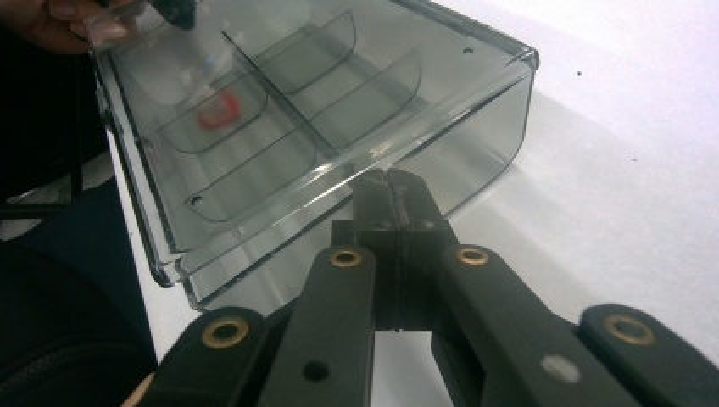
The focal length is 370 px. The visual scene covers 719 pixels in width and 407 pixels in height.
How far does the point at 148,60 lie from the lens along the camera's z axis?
213 millimetres

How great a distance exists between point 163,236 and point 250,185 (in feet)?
0.210

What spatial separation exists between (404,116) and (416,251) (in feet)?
0.355

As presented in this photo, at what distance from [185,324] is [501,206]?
13.0 cm

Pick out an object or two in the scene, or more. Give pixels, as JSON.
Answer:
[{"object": "lid", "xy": [219, 111]}]

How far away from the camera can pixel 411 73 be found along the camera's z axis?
0.599ft

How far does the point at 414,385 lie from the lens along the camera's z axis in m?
0.111

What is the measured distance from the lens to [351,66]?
21.0 centimetres

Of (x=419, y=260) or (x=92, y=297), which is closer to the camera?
(x=419, y=260)

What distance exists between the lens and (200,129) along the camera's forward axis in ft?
0.678

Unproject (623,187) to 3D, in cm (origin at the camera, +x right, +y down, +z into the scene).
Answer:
(9.4, -0.6, 12.9)

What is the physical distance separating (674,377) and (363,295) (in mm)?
44

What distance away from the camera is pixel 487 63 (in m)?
0.128

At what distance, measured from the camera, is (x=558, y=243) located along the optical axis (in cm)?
12.4

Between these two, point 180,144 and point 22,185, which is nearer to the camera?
point 180,144

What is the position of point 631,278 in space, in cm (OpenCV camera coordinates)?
(8.4, 2.3, 11.2)

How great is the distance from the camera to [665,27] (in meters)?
0.167

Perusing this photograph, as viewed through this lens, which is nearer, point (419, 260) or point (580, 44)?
point (419, 260)
